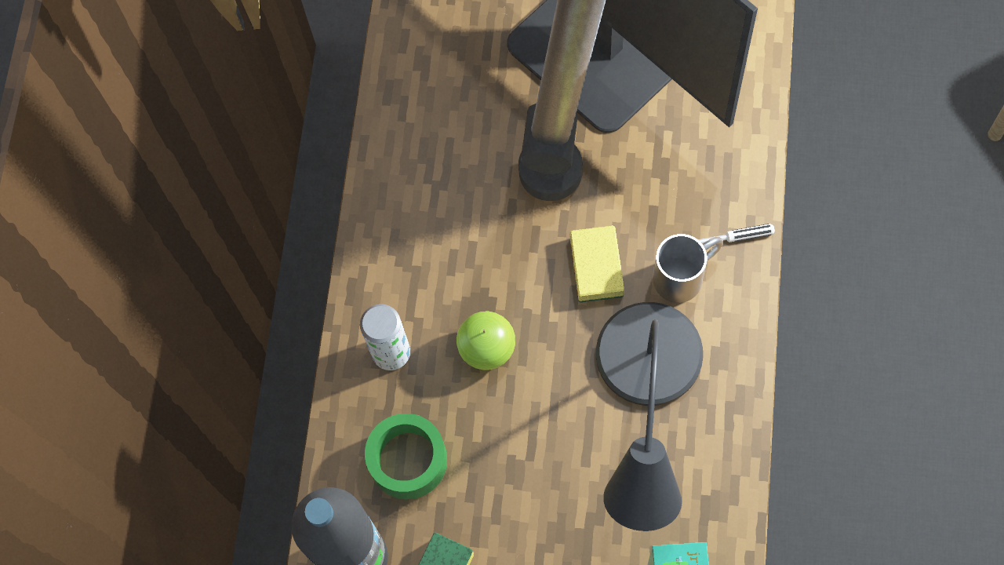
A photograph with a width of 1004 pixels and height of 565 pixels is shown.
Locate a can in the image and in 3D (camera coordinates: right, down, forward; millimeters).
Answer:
[385,337], at (-150, 70, 2041)

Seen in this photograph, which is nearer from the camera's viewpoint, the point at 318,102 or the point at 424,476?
the point at 424,476

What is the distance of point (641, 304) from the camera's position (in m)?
2.162

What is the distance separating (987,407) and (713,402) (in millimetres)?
1066

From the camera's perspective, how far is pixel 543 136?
2.082 m

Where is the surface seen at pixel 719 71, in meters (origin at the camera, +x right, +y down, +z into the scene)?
(0.276, -0.268, 2.012)

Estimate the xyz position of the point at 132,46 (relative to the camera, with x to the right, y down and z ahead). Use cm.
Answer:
(-49.7, -31.7, 212.8)

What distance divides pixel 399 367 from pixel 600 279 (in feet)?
0.981

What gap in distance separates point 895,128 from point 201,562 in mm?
1595

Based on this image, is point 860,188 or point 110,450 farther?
point 860,188

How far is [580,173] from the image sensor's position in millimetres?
2216

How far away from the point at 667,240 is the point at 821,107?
1.208 meters

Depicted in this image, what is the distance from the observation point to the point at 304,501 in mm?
1860

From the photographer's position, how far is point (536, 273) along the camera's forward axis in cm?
220.3

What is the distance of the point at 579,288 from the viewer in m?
2.161

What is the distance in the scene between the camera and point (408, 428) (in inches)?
83.21

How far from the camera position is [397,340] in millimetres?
2066

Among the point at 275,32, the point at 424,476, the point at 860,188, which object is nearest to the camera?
the point at 424,476

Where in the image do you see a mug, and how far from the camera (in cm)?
(682,266), 219.2 cm
